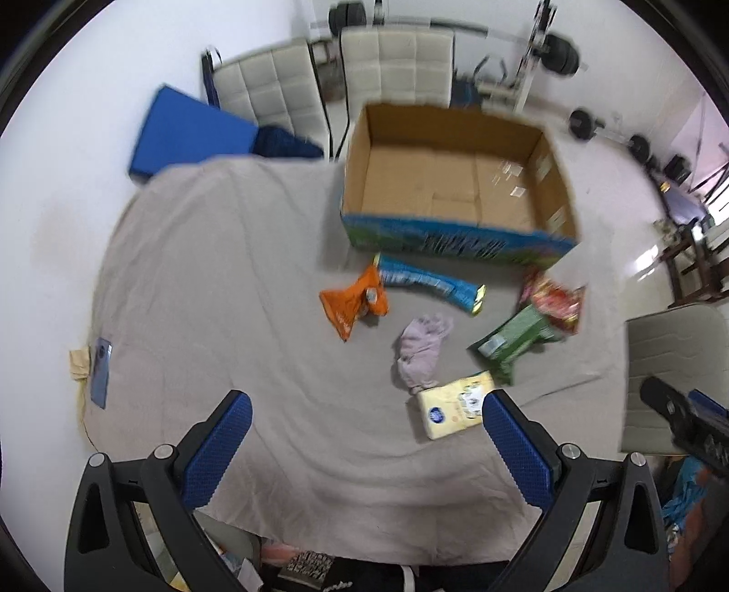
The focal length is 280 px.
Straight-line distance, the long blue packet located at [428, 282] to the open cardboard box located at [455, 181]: 209 mm.
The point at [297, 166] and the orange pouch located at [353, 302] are 325 mm apart.
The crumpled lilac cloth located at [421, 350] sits 347 mm from the camera.
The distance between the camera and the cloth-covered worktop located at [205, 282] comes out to 432 mm.
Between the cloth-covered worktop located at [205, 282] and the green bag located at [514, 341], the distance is 497 mm.
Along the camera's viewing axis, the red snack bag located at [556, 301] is 352 mm out.
